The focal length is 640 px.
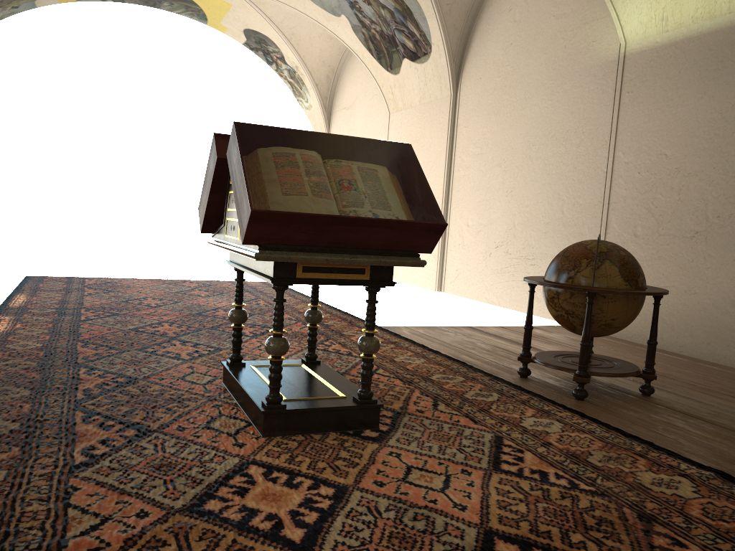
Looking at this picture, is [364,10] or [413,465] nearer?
[413,465]

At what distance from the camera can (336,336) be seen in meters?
7.55

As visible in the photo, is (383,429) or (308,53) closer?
(383,429)

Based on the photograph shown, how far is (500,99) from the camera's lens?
39.4 feet

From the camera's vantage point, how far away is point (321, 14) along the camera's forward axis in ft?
51.9

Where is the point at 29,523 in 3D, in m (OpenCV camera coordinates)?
(-1.45, 1.01, 2.73)

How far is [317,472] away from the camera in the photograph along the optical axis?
11.4 ft

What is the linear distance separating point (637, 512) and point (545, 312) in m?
7.64

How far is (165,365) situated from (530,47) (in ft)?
28.9

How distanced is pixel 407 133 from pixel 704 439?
11816 millimetres

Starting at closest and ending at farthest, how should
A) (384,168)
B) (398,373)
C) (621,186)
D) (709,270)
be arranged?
1. (384,168)
2. (398,373)
3. (709,270)
4. (621,186)

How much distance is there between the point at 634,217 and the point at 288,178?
21.7 feet

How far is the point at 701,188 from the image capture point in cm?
791

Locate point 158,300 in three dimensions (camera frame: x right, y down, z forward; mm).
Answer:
(-3116, 190, 9476)

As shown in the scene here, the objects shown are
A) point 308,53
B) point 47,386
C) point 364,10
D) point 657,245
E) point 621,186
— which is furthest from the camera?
point 308,53

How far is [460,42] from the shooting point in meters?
13.1

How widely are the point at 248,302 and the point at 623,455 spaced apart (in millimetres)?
6880

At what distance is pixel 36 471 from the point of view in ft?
10.6

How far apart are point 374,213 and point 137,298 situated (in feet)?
22.2

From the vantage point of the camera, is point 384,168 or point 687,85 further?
point 687,85

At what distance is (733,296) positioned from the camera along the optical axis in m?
7.49

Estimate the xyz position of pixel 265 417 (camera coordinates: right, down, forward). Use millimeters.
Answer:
(-632, 807, 3959)

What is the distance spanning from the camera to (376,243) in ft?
12.9
